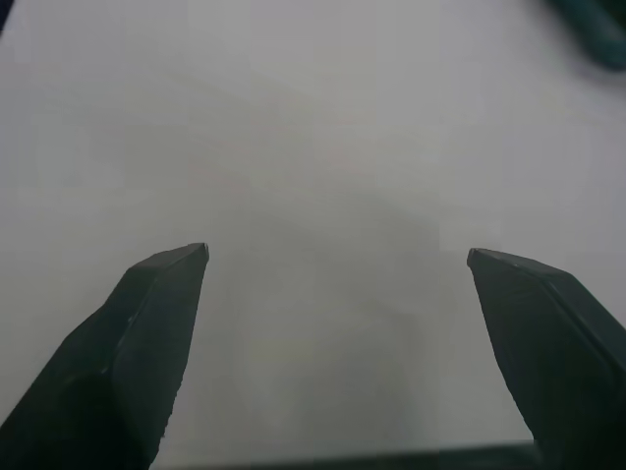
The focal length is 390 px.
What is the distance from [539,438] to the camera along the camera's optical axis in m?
0.07

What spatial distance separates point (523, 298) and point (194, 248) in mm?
71

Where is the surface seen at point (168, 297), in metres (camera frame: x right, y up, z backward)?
(-0.027, -0.012, -0.073)

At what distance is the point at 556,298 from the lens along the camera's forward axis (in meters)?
0.07

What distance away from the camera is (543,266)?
0.245ft

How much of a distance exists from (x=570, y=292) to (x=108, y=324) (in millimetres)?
77

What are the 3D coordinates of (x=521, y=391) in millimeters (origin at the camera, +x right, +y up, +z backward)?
(39, -29, -72)

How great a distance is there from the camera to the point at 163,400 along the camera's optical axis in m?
0.07

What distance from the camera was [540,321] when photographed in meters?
0.07

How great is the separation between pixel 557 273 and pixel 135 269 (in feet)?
0.26

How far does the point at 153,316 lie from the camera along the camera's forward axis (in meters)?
0.07

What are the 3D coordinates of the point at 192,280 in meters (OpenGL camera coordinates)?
(-0.027, -0.010, -0.087)

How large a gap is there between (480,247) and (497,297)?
0.068ft

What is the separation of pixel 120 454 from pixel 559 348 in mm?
72

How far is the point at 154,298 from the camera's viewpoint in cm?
6.7

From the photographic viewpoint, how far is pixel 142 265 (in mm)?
73

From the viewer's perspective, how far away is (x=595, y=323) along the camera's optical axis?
6.0cm
